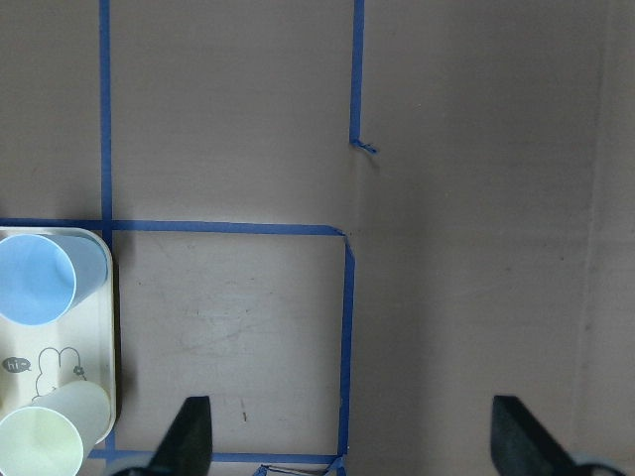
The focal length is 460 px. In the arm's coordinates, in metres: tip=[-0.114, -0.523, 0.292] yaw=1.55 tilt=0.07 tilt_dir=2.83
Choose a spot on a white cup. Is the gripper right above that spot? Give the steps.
White cup: pixel (50, 435)
Spot straight below the gripper: (329, 282)
Gap right in the picture ≈ -0.278 m
Gap up in the picture ≈ -0.143 m
Picture right, in the arm's axes = (cos(yaw), sin(yaw)) = (cos(1.55), sin(1.55)) = (0.021, 1.000)
Picture up, in the arm's axes = (-sin(yaw), cos(yaw)) = (-1.000, 0.021)
Move = gap right · picture right + gap up · picture up = -0.278 · (0.021, 1.000) + (-0.143) · (-1.000, 0.021) = (0.137, -0.281) m
Target = tip + move = (-0.114, -0.523) + (0.137, -0.281) = (0.023, -0.804) m
Length of the move = √(0.137² + (-0.281)²) = 0.313 m
Lined up (within 0.02 m)? 0.313 ≥ 0.02, so no
